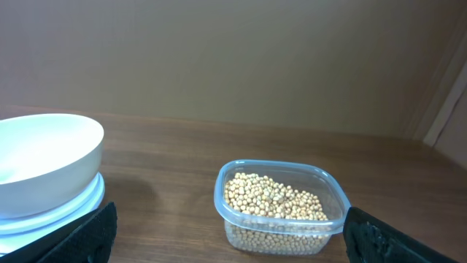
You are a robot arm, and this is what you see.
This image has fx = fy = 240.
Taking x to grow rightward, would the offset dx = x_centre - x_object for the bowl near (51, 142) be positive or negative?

Positive

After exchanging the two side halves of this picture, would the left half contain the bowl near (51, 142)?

No

